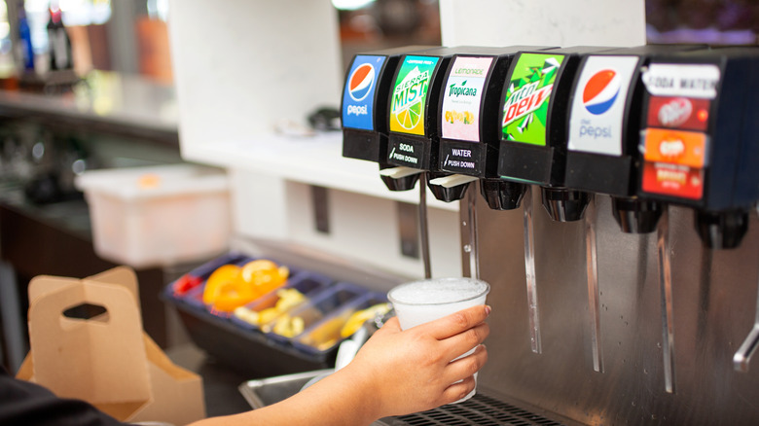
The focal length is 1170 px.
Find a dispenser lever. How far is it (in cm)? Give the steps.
Position in the image: (667, 298)
Opposite edges: (665, 206), (670, 393)
Size in the image = √((670 - 665)² + (393 - 206)²) = 187 px
Actual size ≈ 17.6 cm
Distance = focal length · actual size / size in the image = 1170 · 17.6 / 187 = 110.1 cm
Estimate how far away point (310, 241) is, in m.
2.016
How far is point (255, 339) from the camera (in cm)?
169.9
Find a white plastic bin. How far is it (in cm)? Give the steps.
Position in the image: (158, 214)
Opposite edges: (90, 210), (230, 214)
Size in the image = √((230 - 90)² + (214 - 210)²) = 140 px
Actual size ≈ 28.0 cm
Distance = focal length · actual size / size in the image = 1170 · 28.0 / 140 = 234.0 cm
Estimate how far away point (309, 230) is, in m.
2.008
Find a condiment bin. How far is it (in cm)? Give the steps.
Position in the image: (246, 335)
Opposite edges: (161, 296), (365, 298)
Size in the image = √((365 - 161)² + (298 - 296)²) = 204 px
Actual size ≈ 31.0 cm
Distance = focal length · actual size / size in the image = 1170 · 31.0 / 204 = 177.8 cm
